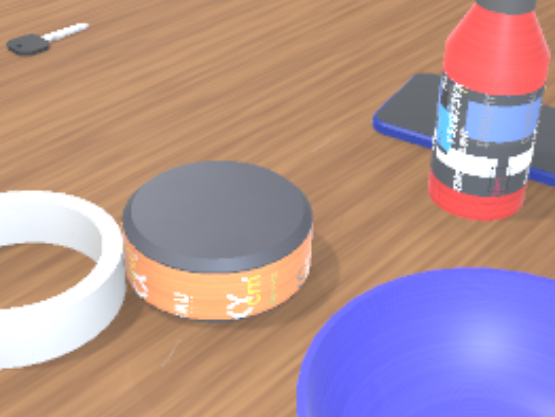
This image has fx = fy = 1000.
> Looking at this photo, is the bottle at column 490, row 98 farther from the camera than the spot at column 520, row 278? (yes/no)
yes
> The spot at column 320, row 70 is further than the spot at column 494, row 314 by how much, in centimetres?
24.1
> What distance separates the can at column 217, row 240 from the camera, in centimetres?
43.6
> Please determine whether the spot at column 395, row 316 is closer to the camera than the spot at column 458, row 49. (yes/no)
yes
